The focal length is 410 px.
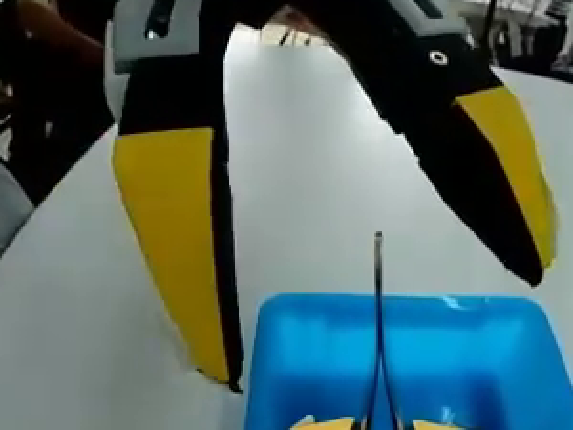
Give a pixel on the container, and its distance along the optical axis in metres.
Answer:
(495, 365), 0.165 metres

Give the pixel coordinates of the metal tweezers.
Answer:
[379, 327]

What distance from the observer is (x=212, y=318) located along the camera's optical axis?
7.4 centimetres

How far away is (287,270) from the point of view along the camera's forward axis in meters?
0.249

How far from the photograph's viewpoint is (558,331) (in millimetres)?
192

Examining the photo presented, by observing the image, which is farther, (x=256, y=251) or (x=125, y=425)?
(x=256, y=251)

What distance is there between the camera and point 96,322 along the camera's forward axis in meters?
0.221

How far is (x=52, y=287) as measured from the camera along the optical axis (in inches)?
9.58

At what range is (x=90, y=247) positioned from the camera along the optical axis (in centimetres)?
27.4

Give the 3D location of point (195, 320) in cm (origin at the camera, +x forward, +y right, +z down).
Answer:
(7.4, -1.8, 1.9)

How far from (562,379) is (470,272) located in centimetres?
12.3

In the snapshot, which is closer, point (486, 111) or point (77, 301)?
point (486, 111)

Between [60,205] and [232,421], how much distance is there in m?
0.252

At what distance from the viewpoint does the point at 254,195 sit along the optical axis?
0.314 m

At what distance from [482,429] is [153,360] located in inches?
6.70

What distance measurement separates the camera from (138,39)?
0.089 metres

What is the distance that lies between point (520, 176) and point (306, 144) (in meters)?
0.305

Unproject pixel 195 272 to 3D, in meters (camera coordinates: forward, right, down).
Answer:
(0.074, -0.017, 0.010)
